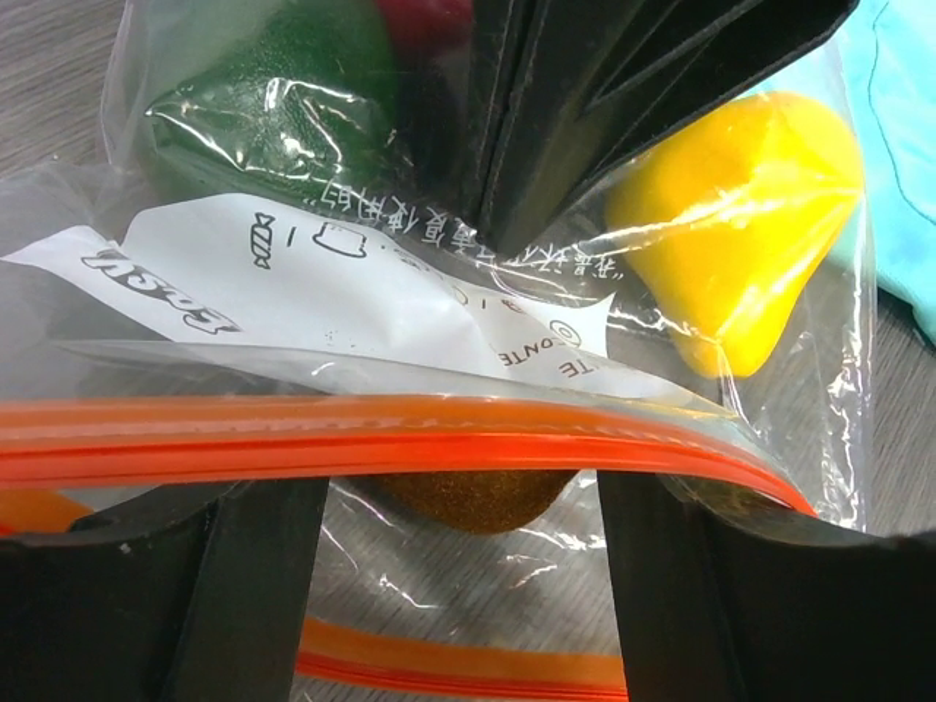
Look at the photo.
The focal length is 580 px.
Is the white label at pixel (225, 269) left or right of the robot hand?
My answer: left.
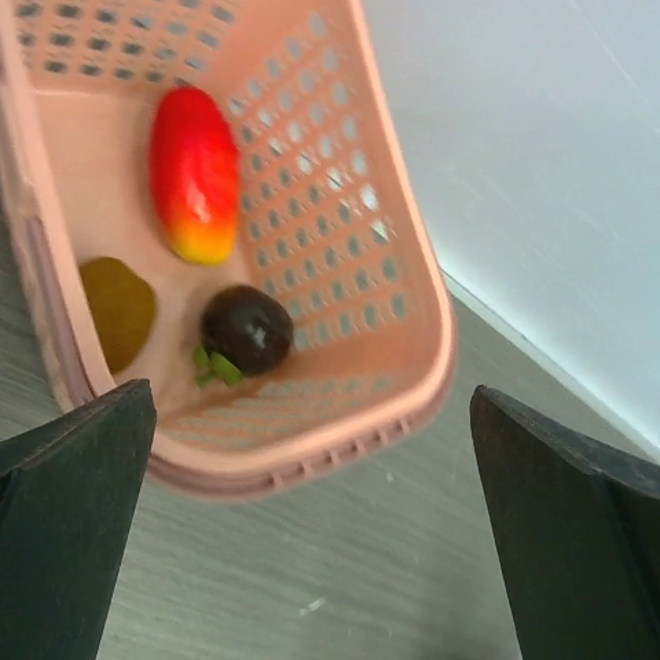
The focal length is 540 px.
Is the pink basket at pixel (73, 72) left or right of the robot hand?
My answer: left.
